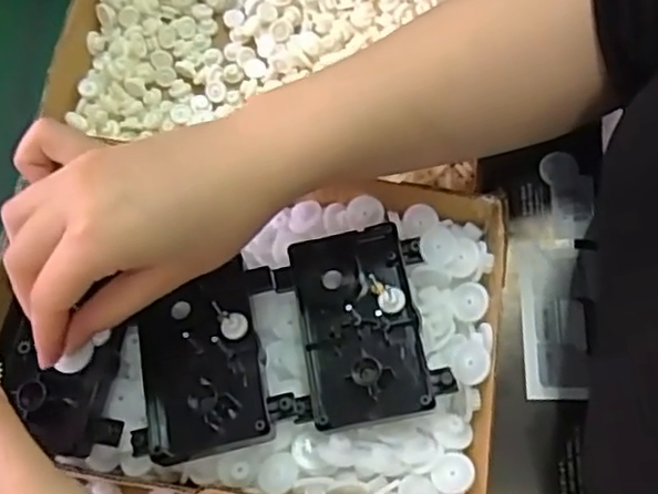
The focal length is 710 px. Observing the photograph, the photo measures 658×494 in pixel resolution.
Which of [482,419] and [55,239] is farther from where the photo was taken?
[482,419]

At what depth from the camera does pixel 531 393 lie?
0.40 meters

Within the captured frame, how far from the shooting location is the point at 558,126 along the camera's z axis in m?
0.36

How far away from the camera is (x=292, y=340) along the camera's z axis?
1.265 ft

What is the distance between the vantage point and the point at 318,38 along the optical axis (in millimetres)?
452

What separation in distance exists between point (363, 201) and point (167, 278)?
0.13m

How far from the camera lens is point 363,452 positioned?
13.91 inches

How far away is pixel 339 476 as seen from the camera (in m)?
0.35

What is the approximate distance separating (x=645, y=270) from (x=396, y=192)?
16.4cm

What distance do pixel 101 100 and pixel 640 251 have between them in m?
0.34

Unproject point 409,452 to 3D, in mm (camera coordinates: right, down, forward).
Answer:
(40, 103, 354)

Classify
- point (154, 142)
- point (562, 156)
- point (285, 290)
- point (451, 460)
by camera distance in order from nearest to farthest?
point (154, 142)
point (451, 460)
point (285, 290)
point (562, 156)

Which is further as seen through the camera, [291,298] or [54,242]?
[291,298]

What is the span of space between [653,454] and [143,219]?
1.038 ft

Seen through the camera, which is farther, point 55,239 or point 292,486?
point 292,486

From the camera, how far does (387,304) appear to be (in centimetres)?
37.0

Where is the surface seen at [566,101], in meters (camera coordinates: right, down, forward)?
(0.116, -0.071, 0.344)

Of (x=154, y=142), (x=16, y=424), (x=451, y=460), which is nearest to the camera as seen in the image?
(x=16, y=424)

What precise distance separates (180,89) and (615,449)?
0.34 metres

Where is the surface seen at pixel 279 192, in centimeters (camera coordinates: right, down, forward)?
(-2.2, -2.5, 31.8)

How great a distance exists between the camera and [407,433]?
35.8cm

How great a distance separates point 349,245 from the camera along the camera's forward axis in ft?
1.27

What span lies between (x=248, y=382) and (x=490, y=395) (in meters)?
0.12
